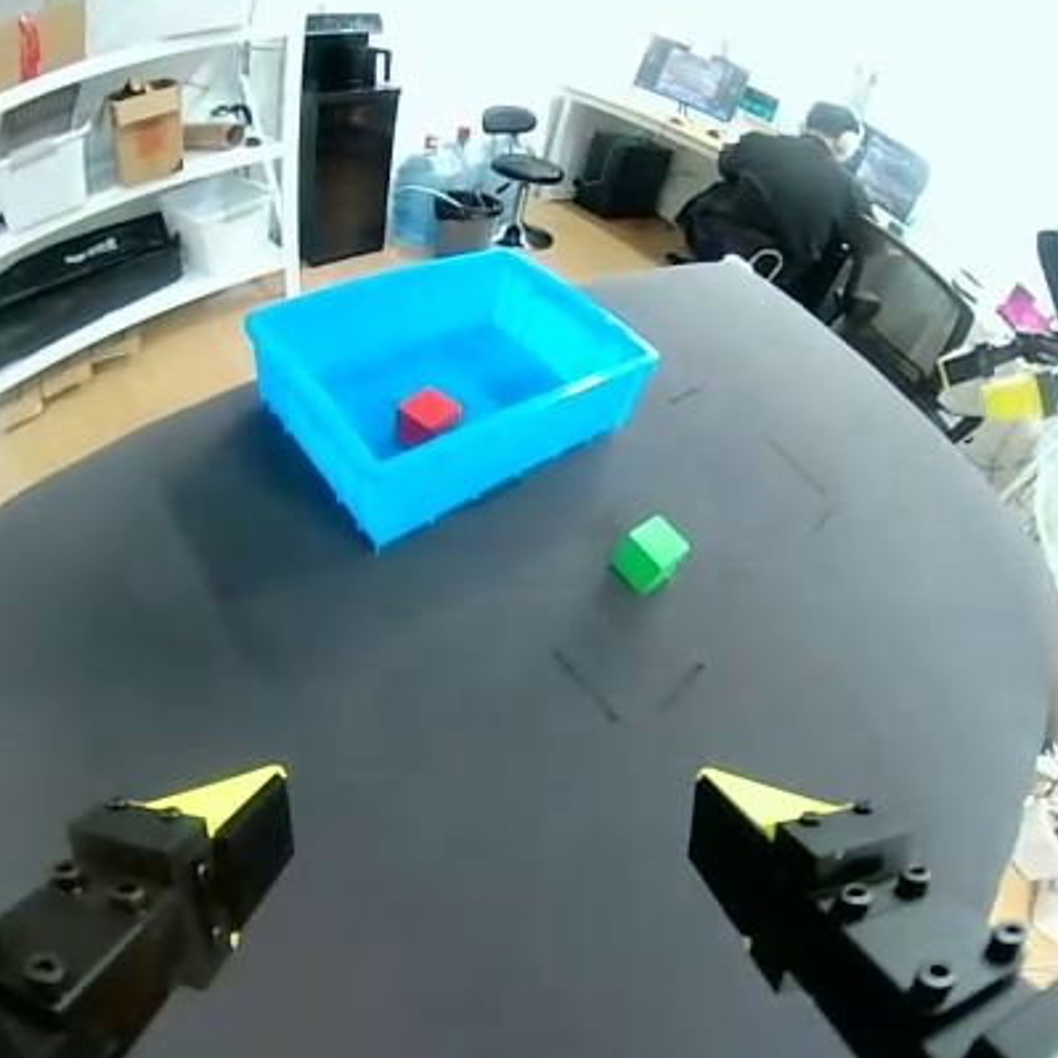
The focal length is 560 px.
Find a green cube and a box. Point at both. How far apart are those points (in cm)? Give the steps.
Green cube: at (648, 555), depth ≈ 30.7 cm
Box: at (414, 481), depth ≈ 28.0 cm
Gap in the image plane ≈ 13.3 cm
Depth gap = 30.7 − 28.0 = 2.7 cm
Straight-line distance = √(gap in the image plane² + depth gap²) = √(13.3² + 2.7²) = 13.6 cm
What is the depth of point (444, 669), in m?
0.281
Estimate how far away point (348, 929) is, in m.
0.199
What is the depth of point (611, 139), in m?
2.032
